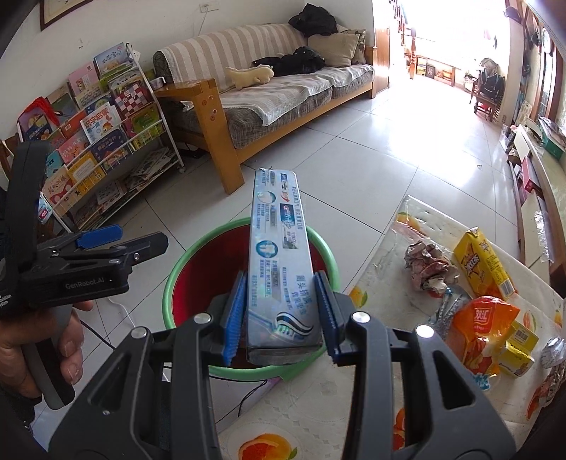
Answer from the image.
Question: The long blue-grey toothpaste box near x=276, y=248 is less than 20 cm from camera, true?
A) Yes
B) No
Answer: A)

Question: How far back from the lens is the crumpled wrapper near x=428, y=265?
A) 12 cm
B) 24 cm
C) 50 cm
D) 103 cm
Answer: B)

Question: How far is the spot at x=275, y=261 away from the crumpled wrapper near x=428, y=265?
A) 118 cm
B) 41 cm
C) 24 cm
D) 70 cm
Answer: C)

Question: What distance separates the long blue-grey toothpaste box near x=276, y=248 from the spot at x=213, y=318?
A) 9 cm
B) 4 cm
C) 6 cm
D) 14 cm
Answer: C)

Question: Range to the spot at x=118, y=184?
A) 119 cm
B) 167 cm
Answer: A)

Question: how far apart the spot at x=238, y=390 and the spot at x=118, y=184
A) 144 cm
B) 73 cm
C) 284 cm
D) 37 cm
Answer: A)

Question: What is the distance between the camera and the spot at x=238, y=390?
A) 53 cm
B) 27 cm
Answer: A)

